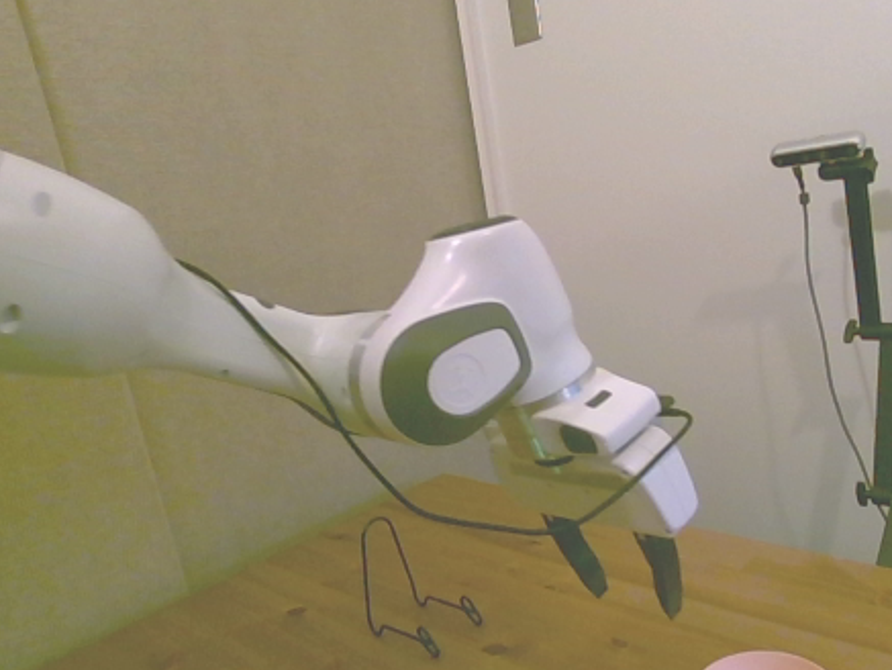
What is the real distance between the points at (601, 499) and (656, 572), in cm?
7.6
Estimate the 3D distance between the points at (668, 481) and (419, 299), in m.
0.215
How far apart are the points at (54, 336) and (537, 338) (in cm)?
29.0
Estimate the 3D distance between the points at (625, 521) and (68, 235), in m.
0.403
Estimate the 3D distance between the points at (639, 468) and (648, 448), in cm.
1.8
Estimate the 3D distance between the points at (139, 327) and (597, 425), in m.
0.288
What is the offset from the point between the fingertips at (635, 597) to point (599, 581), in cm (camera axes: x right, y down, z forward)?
-3.1, -0.8, 2.6
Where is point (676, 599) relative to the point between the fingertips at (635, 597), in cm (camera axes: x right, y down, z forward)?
3.0, -0.9, -3.9
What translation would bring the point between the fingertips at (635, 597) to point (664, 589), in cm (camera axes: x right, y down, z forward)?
1.8, -2.1, -5.5
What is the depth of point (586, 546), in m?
0.706
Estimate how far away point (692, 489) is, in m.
0.585
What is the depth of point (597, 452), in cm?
56.1
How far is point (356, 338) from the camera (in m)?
0.548
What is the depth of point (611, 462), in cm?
56.6
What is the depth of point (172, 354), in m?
0.504
